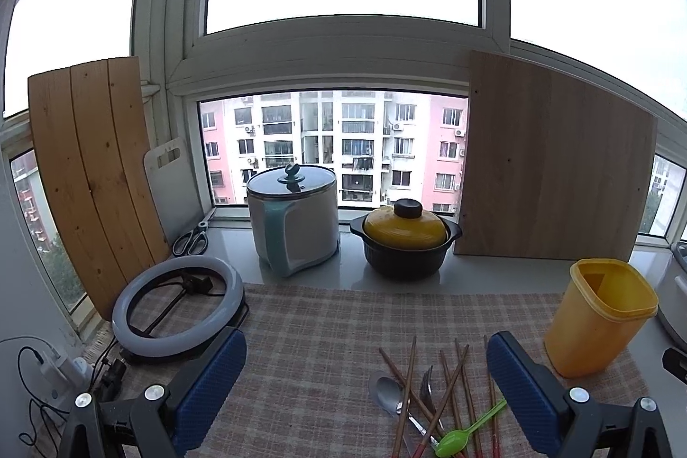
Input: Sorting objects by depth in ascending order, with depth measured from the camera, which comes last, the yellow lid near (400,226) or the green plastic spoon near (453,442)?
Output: the yellow lid
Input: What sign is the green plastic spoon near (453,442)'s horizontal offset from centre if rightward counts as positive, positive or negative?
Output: positive
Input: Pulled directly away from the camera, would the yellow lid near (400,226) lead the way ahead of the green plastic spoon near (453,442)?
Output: yes
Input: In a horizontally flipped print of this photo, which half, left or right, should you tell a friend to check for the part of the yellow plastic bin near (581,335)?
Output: left
